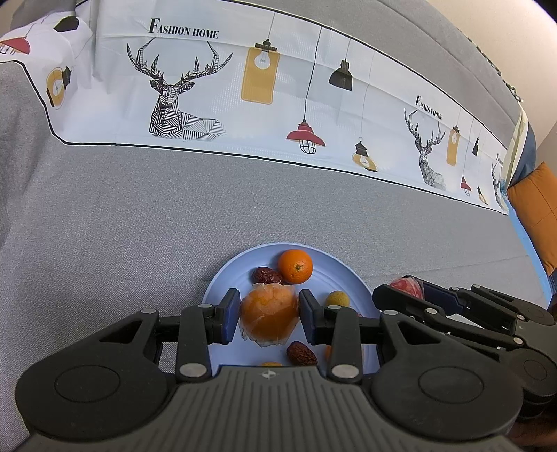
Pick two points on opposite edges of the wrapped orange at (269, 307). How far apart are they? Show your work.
True size ≈ 3.6 cm
Endpoints: (269, 283), (269, 345)
Size in pixels = 345 − 283 = 62 px
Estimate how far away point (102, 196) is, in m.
0.263
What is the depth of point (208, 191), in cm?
32.5
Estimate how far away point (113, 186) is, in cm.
27.7
